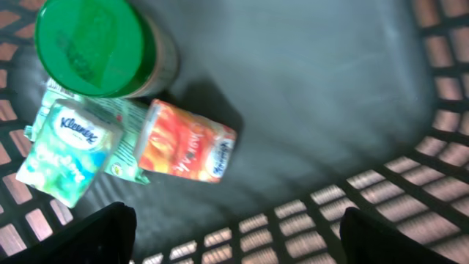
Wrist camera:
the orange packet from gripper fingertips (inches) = 4
